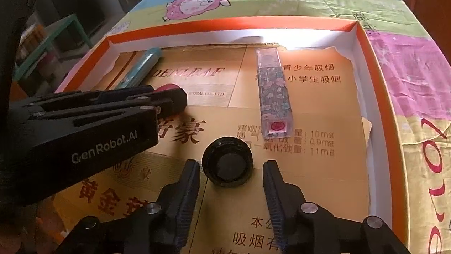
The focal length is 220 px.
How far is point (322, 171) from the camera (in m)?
0.124
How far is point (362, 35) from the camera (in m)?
0.158
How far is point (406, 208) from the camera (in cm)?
7.2
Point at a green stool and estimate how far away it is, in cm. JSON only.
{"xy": [57, 29], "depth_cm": 101.0}
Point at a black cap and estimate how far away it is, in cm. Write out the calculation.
Position in the image: (227, 166)
Edges: (210, 144), (246, 180)
Apparent size = sqrt((246 - 210)^2 + (180 - 144)^2) = 51 px
Real size: about 3.1 cm
Distance from the camera = focal length * real size / apparent size = 220 * 3.1 / 51 = 13.4 cm
